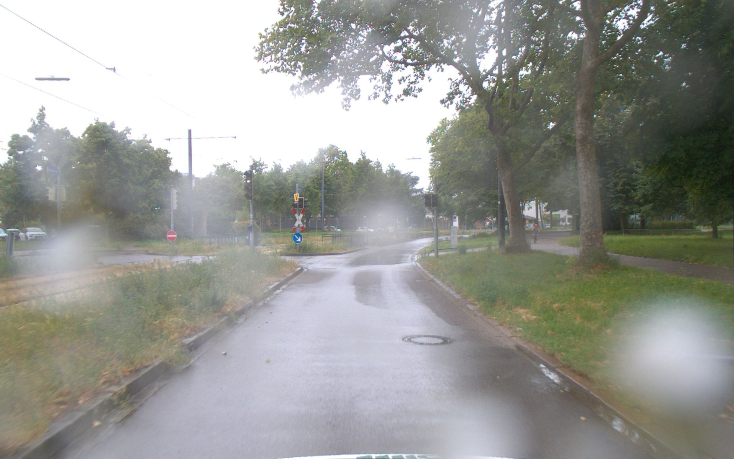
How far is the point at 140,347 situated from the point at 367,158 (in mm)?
47207

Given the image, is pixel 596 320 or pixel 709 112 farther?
pixel 709 112

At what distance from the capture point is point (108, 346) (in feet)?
21.9

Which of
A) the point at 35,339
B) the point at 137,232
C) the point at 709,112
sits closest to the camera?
the point at 35,339

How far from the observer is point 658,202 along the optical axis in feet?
107

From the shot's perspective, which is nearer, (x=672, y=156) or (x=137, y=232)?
(x=672, y=156)

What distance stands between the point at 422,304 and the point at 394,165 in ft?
180

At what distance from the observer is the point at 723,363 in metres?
5.32

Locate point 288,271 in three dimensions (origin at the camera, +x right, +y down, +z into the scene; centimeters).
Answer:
(-270, 137, 1964)

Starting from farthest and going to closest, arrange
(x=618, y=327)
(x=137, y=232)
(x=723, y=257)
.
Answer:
(x=137, y=232) → (x=723, y=257) → (x=618, y=327)

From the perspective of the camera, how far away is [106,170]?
53003 millimetres

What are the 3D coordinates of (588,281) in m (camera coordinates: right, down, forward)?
(4.73, 1.16, 13.52)

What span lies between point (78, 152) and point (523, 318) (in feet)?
150

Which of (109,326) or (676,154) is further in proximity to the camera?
(676,154)

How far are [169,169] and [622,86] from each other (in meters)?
47.1

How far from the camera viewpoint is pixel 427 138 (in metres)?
77.6

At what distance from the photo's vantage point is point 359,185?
5323cm

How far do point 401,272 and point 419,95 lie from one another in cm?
688

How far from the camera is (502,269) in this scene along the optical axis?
18.7 metres

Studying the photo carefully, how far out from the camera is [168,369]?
655cm

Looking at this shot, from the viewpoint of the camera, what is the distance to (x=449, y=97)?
22.5 metres

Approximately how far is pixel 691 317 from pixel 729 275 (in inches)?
254

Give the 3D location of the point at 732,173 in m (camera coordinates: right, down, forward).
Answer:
(11.90, -1.66, 20.45)
